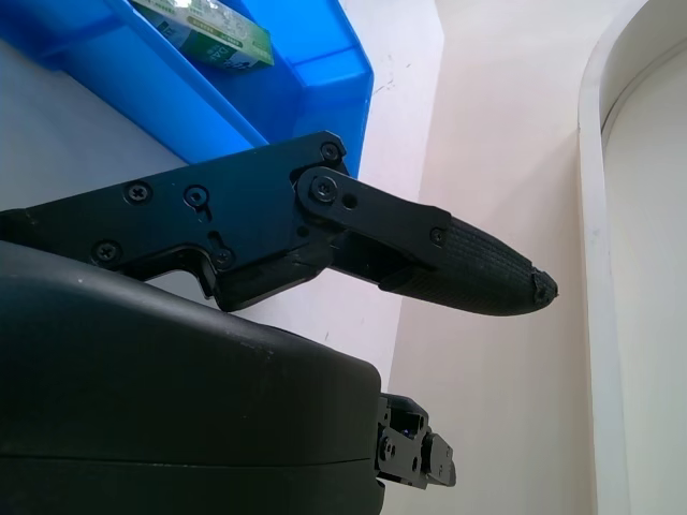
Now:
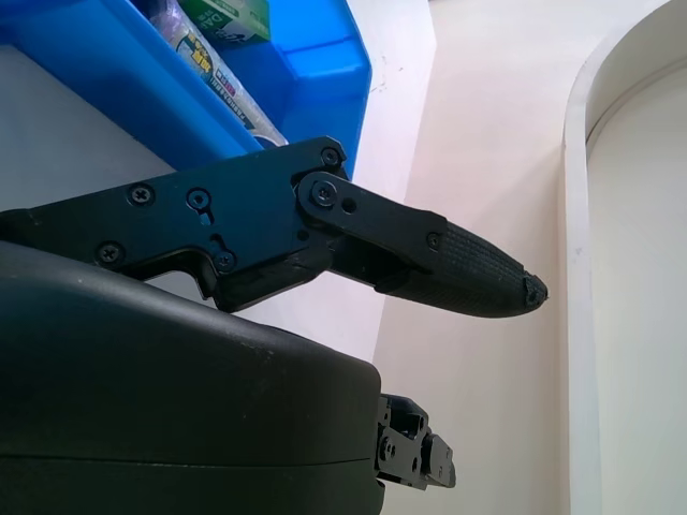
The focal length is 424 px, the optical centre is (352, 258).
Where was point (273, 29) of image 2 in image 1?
[280, 47]
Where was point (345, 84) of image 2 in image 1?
[348, 89]
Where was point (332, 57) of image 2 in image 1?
[336, 65]
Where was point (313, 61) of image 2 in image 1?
[319, 71]
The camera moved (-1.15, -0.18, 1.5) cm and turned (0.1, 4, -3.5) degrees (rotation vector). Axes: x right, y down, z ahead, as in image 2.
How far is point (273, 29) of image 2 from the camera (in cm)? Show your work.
Match in image 1: (280, 47)
Lens distortion: small
Without the rotation = (280, 47) rotated by (-0.1, -4, 3.5) degrees = (262, 40)
Disparity in x = 262 - 273 = -11 px
Pixels from centre = 262 - 352 = -90 px
Depth = (focal length * move right - pixels from centre * move ahead) / disparity = (424 * (-1.15) - (-90) * 1.5) / (-11) = (-487.6 - (-135)) / (-11) = -352.6 / (-11) = 32.1 cm
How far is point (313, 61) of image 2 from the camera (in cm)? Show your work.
Match in image 1: (319, 71)
Lens distortion: small
Without the rotation = (319, 71) rotated by (-0.1, -4, 3.5) degrees = (301, 68)
Disparity in x = 301 - 313 = -12 px
Pixels from centre = 301 - 352 = -51 px
Depth = (focal length * move right - pixels from centre * move ahead) / disparity = (424 * (-1.15) - (-51) * 1.5) / (-12) = (-487.6 - (-76.5)) / (-12) = -411.1 / (-12) = 34.3 cm
